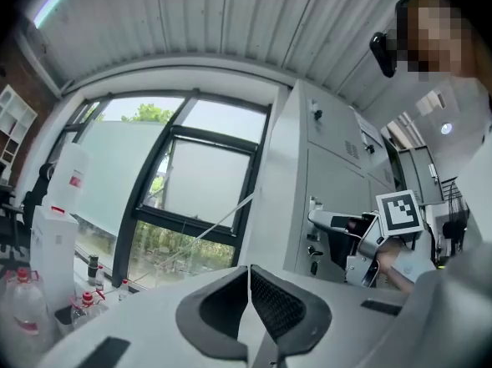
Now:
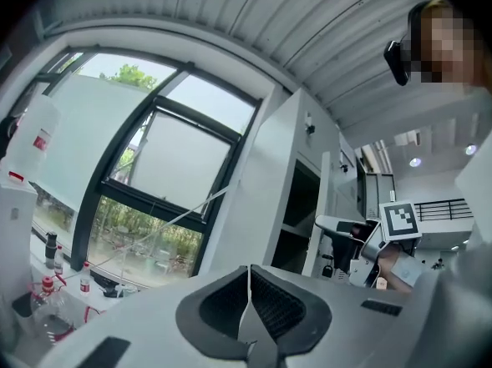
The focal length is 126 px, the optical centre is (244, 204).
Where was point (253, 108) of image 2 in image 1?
[264, 115]
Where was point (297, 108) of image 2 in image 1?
[299, 100]
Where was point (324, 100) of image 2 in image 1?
[333, 87]
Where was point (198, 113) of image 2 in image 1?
[213, 133]
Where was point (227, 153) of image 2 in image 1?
[248, 164]
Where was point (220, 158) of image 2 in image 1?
[242, 170]
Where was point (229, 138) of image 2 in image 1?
[247, 149]
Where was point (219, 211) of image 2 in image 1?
[247, 222]
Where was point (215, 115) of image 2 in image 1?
[230, 131]
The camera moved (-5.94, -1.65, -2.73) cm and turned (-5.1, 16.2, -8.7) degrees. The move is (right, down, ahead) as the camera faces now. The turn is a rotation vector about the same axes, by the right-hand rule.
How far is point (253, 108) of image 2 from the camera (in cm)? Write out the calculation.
Same point in image 1: (264, 115)
Lens distortion: too large to triangulate
Estimated depth ~ 123.6 cm
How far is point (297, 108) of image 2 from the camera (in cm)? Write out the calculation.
Same point in image 1: (299, 100)
Lens distortion: too large to triangulate
Estimated depth ~ 43.8 cm
